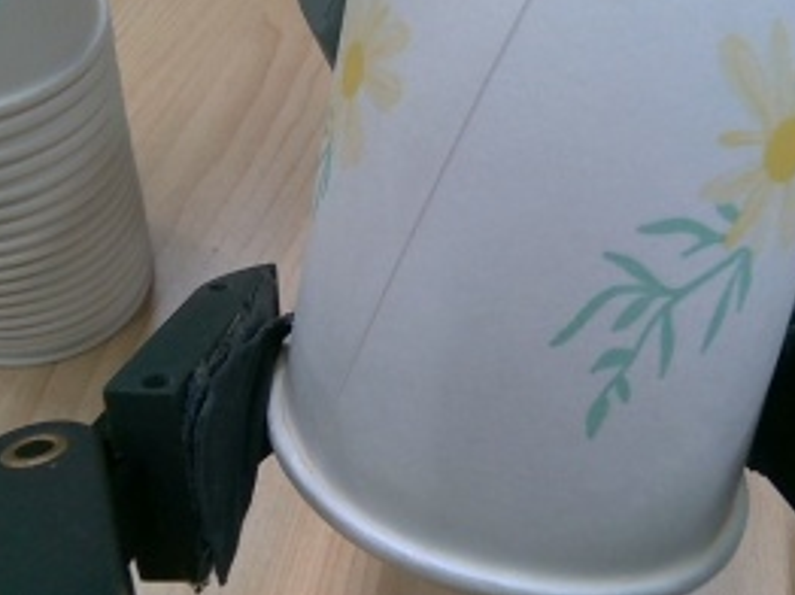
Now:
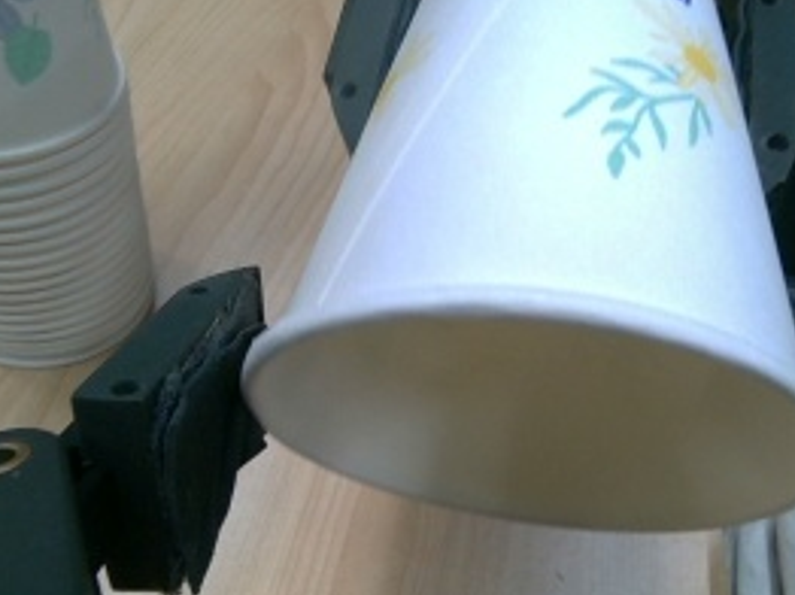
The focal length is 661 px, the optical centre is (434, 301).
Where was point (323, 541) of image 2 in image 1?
[358, 567]
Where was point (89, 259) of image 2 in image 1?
[73, 241]
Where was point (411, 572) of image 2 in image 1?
out of view
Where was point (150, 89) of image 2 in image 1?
[141, 35]
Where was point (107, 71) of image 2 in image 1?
[84, 5]
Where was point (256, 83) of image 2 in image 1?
[262, 28]
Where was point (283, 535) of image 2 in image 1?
[312, 561]
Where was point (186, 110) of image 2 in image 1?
[183, 59]
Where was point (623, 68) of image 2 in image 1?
moved
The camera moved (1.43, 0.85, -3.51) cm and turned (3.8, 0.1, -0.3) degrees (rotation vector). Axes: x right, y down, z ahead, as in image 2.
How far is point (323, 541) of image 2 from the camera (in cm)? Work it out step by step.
In image 1: (358, 567)
Lens distortion: small
With the camera's turn undone = (358, 567) rotated by (-3.8, -0.1, 0.3) degrees = (353, 619)
Disparity in y = 619 - 541 = 78 px
Pixels from centre = 619 - 301 = 318 px
Depth = (focal length · move down - pixels from centre · move ahead) / disparity = (661 · 0.85 - 318 · (-3.51)) / 78 = (561.85 - (-1116.18)) / 78 = 1678.03 / 78 = 21.5 cm
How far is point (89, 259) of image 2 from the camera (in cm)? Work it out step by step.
In image 1: (73, 241)
Lens distortion: small
With the camera's turn undone = (73, 241) rotated by (-3.8, -0.1, 0.3) degrees = (73, 283)
Disparity in y = 283 - 259 = 24 px
Pixels from centre = 283 - 301 = -18 px
Depth = (focal length · move down - pixels from centre · move ahead) / disparity = (661 · 0.85 - (-18) · (-3.51)) / 24 = (561.85 - 63.18) / 24 = 498.67 / 24 = 20.8 cm
